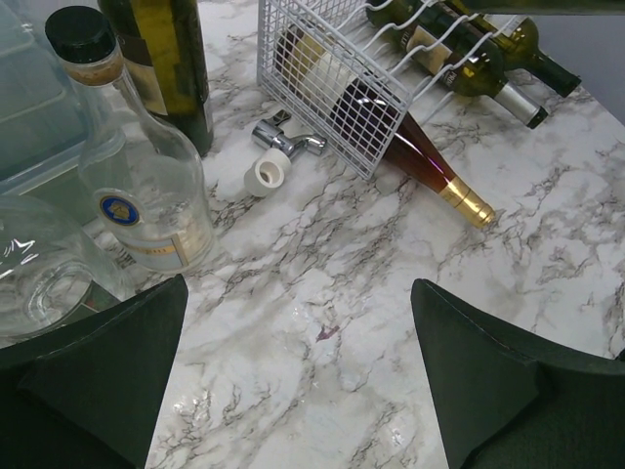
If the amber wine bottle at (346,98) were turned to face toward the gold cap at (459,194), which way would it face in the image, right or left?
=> right
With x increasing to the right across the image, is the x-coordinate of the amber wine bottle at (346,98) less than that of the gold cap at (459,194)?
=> yes
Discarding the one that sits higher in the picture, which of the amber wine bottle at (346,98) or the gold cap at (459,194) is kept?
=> the gold cap
